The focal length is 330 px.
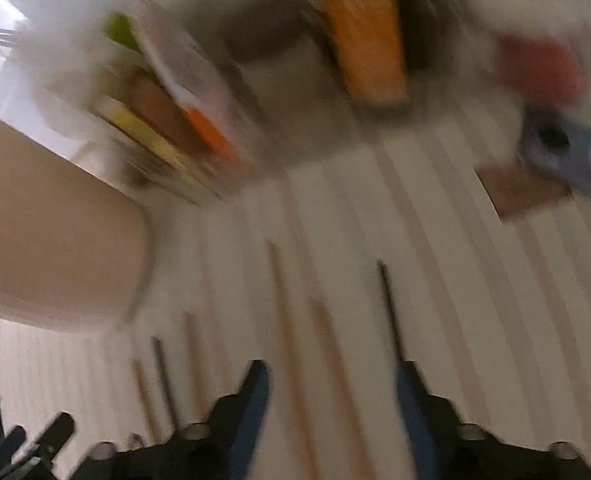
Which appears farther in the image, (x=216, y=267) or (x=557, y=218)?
(x=216, y=267)

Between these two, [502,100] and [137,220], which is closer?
[502,100]

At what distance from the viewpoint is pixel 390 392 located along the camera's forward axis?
15.2cm

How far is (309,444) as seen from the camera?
0.154 meters

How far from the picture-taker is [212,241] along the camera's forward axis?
21.8cm

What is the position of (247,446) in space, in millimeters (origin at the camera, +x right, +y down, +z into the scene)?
(-15, 55, 76)

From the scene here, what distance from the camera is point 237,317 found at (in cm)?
19.4

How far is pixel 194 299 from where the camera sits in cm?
20.8

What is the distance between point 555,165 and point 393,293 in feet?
0.446

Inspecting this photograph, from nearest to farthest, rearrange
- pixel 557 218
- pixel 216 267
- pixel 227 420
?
pixel 227 420
pixel 557 218
pixel 216 267

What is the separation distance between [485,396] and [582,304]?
8.0 cm

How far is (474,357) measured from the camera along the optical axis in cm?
14.3

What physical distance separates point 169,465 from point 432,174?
0.194 metres

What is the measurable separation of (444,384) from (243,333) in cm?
11.9

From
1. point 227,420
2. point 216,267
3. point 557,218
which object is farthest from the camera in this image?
point 216,267

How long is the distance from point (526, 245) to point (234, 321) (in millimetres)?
179

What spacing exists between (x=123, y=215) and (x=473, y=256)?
0.861ft

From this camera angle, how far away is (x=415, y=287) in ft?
0.547

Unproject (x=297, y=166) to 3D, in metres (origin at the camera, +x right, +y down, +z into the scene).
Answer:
(0.001, -0.050, 0.216)

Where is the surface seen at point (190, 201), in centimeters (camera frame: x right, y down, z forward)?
(-7.9, -3.0, 23.7)

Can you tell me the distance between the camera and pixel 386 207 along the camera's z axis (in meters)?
0.188

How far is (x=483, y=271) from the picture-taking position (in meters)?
0.157

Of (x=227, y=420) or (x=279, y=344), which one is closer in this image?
(x=227, y=420)
